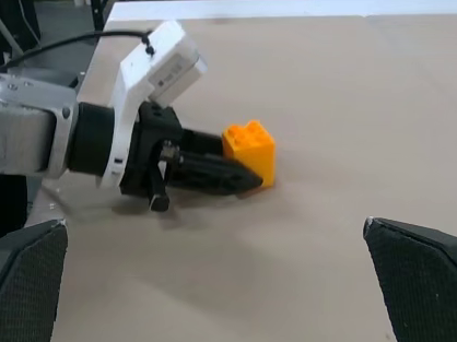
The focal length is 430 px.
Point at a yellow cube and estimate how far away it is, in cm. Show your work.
Position in the image: (253, 150)
Opposite edges: (224, 154), (274, 154)
Size in the image = 274 - 224 = 50 px
True size ≈ 3.5 cm
Depth = focal length × true size / size in the image = 430 × 3.5 / 50 = 30.1 cm
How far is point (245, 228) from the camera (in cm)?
29.0
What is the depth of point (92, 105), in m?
0.27
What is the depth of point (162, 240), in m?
0.28
